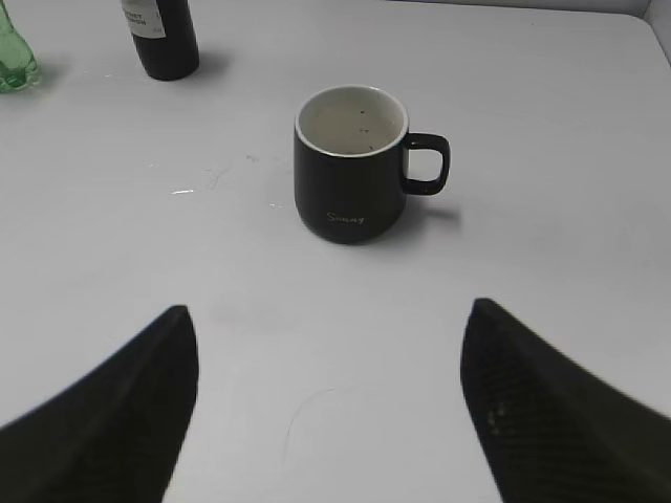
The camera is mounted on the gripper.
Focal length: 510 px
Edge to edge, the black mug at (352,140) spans 109 millimeters.
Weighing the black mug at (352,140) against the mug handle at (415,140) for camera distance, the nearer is the mug handle.
